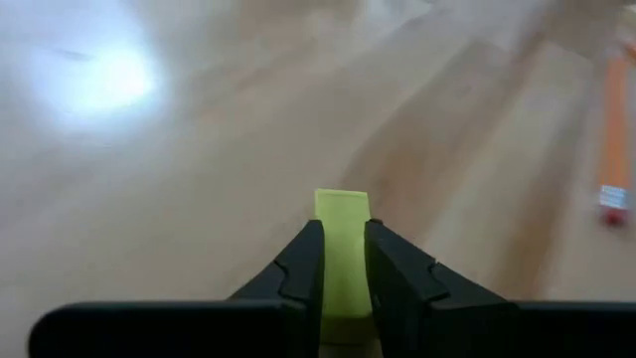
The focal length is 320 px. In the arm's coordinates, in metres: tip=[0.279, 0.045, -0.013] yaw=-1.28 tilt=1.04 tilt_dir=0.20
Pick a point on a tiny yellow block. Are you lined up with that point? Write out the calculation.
Tiny yellow block: pixel (342, 248)
Spot straight below the gripper: (349, 237)
Offset right in the image ≈ -0.005 m
Offset up in the image ≈ -0.009 m
Image right, in the arm's axes = (cos(yaw), sin(yaw)) = (cos(-1.28), sin(-1.28)) = (0.287, -0.958)
Image up, in the arm's axes = (-sin(yaw), cos(yaw)) = (0.958, 0.287)
Move = offset right × image right + offset up × image up = -0.005 × (0.287, -0.958) + (-0.009) × (0.958, 0.287) = (-0.010, 0.002) m
Goal = tip + move = (0.279, 0.045) + (-0.010, 0.002) = (0.269, 0.047) m
Length of the move = √((-0.010)² + 0.002²) = 0.010 m
Lined up (within 0.02 m)? 0.010 < 0.02, so yes
